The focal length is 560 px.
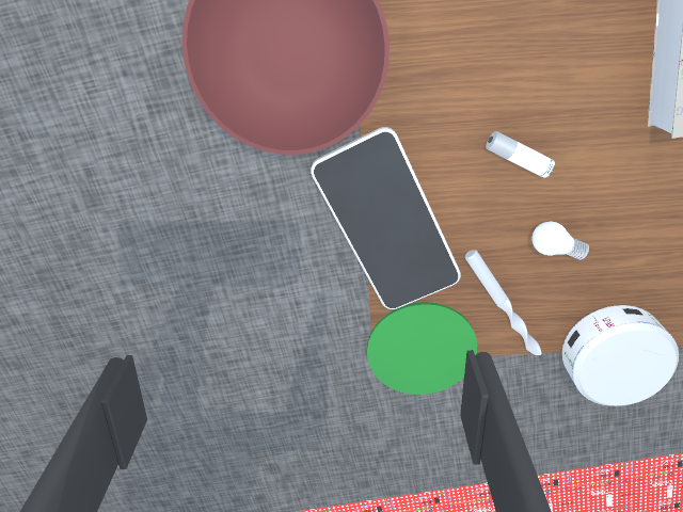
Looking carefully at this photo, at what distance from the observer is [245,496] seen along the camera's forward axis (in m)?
0.577

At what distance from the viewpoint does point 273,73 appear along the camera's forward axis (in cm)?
38.4

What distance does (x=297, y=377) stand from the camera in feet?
1.665

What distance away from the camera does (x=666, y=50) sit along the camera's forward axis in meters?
0.367

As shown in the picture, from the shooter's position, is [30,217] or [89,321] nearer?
[30,217]

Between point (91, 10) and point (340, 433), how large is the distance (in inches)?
16.09

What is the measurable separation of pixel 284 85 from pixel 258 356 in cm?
23.7

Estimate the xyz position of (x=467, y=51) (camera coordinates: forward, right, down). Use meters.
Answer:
(0.382, 0.086, -0.140)

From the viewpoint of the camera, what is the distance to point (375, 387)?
51.3 centimetres

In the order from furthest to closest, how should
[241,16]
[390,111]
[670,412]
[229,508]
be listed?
1. [229,508]
2. [670,412]
3. [390,111]
4. [241,16]

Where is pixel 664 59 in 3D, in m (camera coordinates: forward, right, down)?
(0.371, 0.215, -0.131)

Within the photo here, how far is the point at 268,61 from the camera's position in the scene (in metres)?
0.381

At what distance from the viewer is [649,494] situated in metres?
1.480

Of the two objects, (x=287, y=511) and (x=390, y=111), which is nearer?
(x=390, y=111)

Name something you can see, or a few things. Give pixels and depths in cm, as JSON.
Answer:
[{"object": "phone", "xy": [386, 218], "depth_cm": 42.8}, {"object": "bowl", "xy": [286, 68], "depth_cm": 38.3}, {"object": "battery", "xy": [520, 154], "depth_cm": 39.9}, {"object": "coaster", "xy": [421, 348], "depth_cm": 48.7}, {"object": "can", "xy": [619, 355], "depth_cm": 45.2}, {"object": "bulb", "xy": [557, 241], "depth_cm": 41.7}]

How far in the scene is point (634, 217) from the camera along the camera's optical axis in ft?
1.429

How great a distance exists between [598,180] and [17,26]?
1.398ft

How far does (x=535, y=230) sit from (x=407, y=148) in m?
0.118
